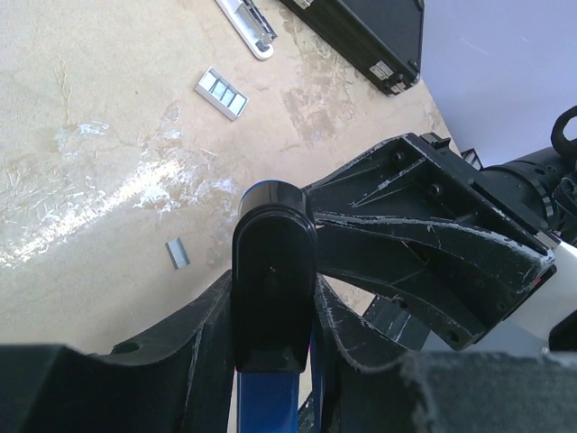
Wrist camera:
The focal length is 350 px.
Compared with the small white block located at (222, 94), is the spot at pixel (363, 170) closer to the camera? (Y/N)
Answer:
Y
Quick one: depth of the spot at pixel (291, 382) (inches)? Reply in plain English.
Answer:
The distance between the lens and the spot at pixel (291, 382) is 4.8 inches.
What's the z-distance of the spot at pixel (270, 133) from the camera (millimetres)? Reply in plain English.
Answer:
From the viewpoint of this photo, the spot at pixel (270, 133) is 429 millimetres away.
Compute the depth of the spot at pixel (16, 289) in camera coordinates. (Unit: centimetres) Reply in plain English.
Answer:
The distance between the lens and the spot at pixel (16, 289) is 25.0 centimetres.
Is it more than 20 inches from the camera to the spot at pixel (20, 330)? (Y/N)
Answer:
N
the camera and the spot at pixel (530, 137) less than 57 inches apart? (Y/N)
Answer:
Y
